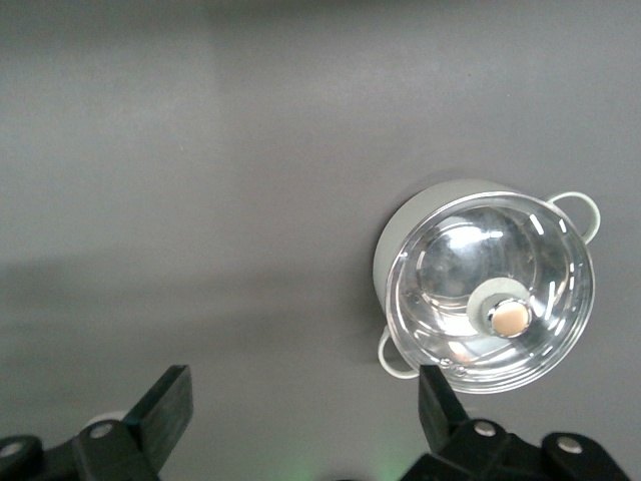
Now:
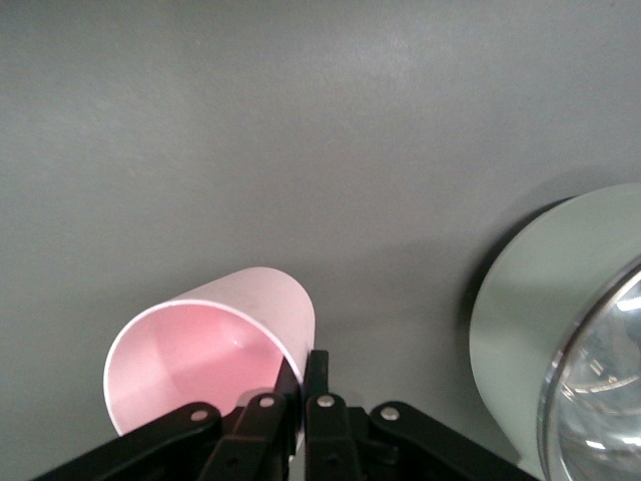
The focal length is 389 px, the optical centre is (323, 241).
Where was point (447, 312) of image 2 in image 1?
[364, 250]
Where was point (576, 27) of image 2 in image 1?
[448, 86]
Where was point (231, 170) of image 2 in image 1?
[241, 151]
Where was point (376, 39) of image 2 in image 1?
[331, 82]
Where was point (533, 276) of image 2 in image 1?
[401, 225]
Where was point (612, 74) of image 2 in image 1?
[469, 115]
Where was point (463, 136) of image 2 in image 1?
[379, 144]
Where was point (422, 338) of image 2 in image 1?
[348, 265]
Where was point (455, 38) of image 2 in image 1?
[378, 86]
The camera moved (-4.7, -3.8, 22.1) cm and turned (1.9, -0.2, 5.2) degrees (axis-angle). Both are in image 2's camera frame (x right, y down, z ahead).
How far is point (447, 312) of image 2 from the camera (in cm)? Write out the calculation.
Match in image 1: (364, 250)
Lens distortion: small
With the camera's turn undone = (364, 250) rotated by (-1.9, 0.2, -5.2) degrees = (367, 259)
Parallax in x = 367 − 447 = -80 px
Pixels from centre = 367 − 323 = 44 px
Depth = (focal length × move right − pixels from centre × move ahead) ÷ parallax = (389 × (-4.7) − 44 × 22.1) ÷ (-80) = (-1828.3 − 972.4) ÷ (-80) = -2800.7 ÷ (-80) = 35.0 cm
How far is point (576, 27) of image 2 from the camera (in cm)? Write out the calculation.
Match in image 1: (448, 86)
Lens distortion: small
With the camera's turn undone = (448, 86) rotated by (-1.9, 0.2, -5.2) degrees = (434, 90)
Parallax in x = 434 − 576 = -142 px
Pixels from centre = 434 − 323 = 111 px
Depth = (focal length × move right − pixels from centre × move ahead) ÷ parallax = (389 × (-4.7) − 111 × 22.1) ÷ (-142) = (-1828.3 − 2453.1) ÷ (-142) = -4281.4 ÷ (-142) = 30.2 cm
